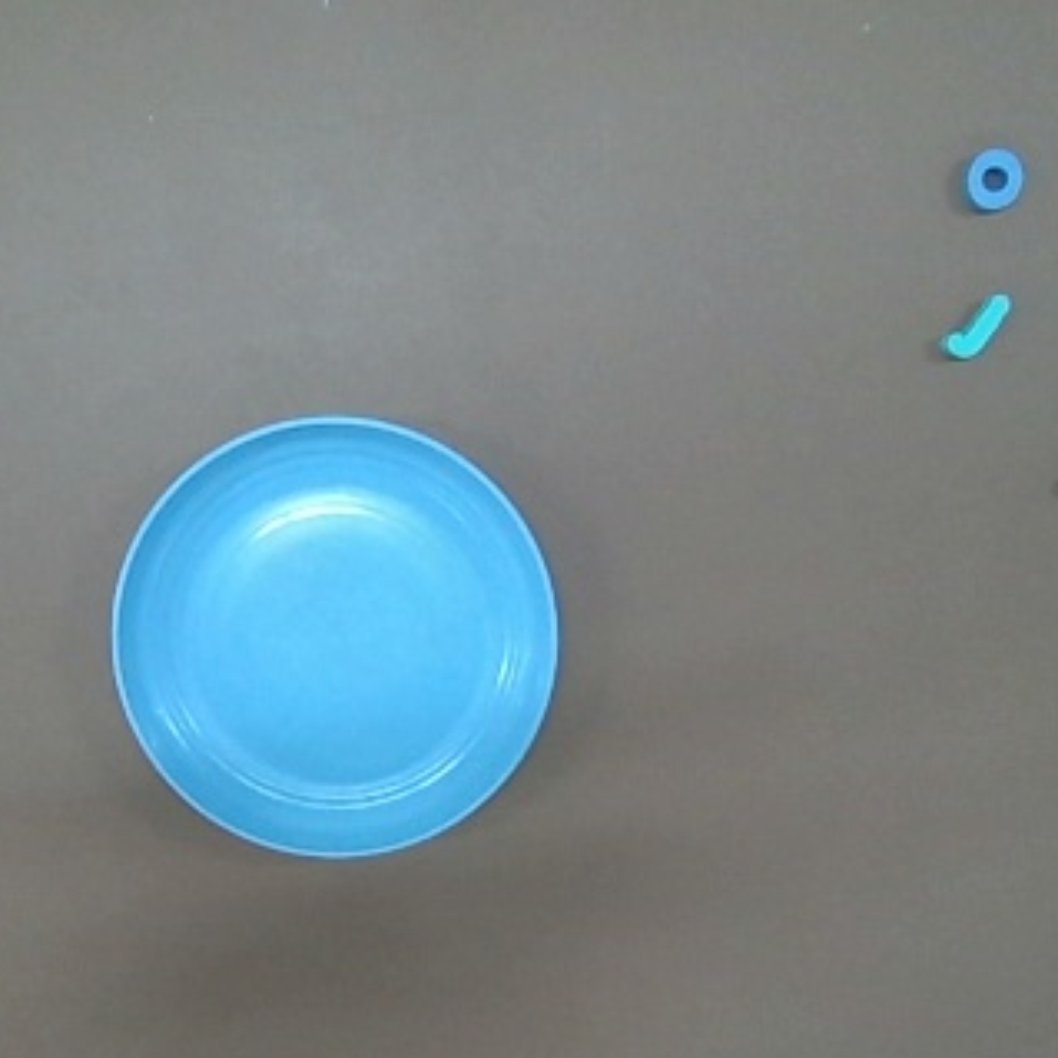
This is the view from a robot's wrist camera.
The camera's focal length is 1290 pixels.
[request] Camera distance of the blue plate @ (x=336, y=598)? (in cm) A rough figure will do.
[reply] Roughly 58 centimetres.
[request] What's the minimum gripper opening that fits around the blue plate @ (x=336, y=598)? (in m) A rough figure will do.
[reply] 0.20 metres wide.
